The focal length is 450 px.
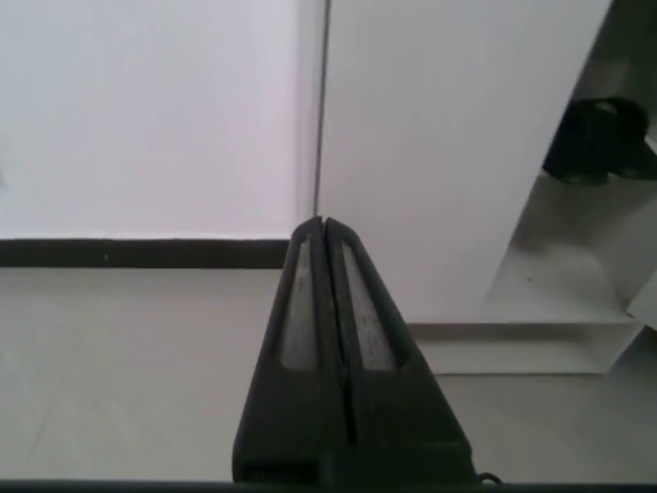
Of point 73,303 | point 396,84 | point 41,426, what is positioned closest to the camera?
point 396,84

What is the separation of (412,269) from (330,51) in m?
0.27

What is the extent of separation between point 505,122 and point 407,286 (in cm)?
21.5

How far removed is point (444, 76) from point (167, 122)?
409mm

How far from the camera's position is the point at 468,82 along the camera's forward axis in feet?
1.32

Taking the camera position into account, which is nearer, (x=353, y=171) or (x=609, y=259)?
(x=353, y=171)

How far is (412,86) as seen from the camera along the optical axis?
0.40m

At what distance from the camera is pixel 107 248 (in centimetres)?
73.6

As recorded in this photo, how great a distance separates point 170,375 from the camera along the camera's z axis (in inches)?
24.45

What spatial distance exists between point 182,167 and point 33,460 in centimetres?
44.2

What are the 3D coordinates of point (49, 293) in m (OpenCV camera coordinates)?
(-0.466, 0.079, 0.705)

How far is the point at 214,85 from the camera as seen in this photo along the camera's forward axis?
2.006ft

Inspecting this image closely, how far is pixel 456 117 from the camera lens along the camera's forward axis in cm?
42.1

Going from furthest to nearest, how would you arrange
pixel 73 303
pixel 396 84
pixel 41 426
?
pixel 73 303
pixel 41 426
pixel 396 84

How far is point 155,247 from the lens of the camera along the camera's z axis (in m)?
0.75

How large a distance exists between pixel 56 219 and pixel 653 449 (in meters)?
0.94

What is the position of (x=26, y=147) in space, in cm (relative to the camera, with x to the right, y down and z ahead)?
(-45.2, -14.9, 62.9)

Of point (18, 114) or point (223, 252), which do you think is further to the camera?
point (223, 252)

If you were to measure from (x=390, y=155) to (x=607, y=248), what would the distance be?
1.323 ft

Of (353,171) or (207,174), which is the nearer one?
(353,171)

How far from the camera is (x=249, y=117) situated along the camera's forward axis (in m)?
0.64

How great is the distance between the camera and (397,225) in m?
0.49

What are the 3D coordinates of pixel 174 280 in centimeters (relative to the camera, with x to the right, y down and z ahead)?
(-26.8, 5.8, 75.5)
